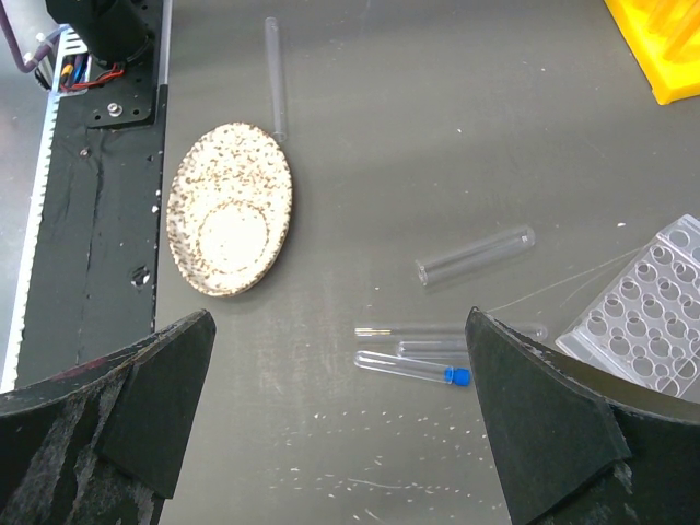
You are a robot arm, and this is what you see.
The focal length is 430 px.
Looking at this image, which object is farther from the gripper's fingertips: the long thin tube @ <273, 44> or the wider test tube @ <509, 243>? the long thin tube
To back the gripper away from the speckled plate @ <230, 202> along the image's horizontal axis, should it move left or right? right
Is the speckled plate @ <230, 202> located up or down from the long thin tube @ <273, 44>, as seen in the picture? down
